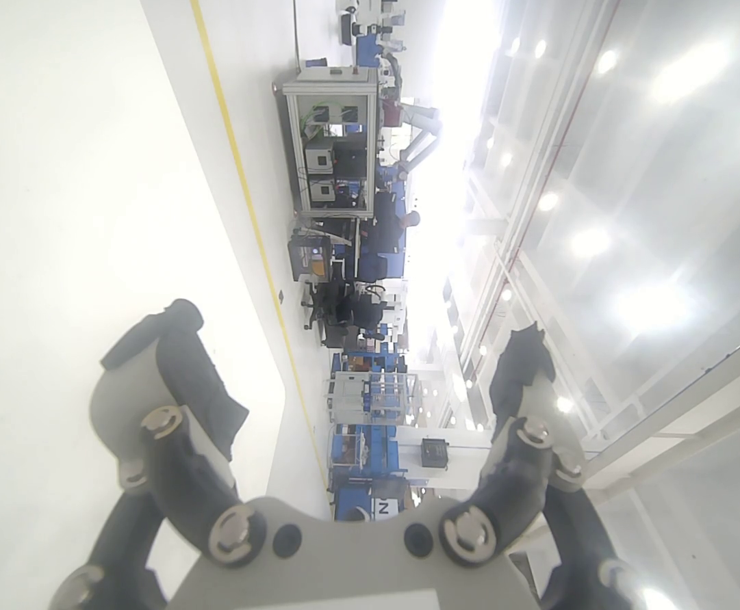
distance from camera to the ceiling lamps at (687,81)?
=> 3.542 meters from the camera.
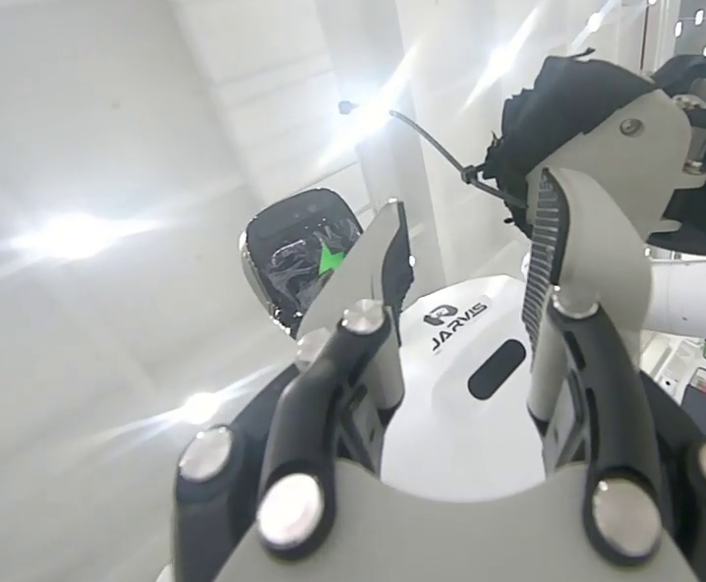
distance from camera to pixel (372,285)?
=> 0.118 meters from the camera.
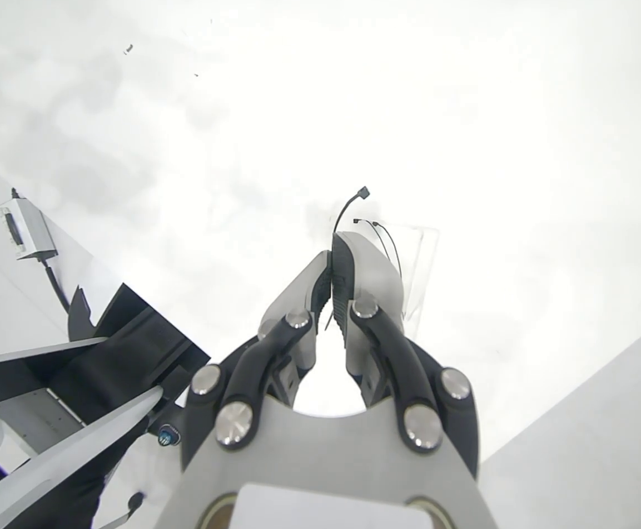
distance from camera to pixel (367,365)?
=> 0.086 meters from the camera.
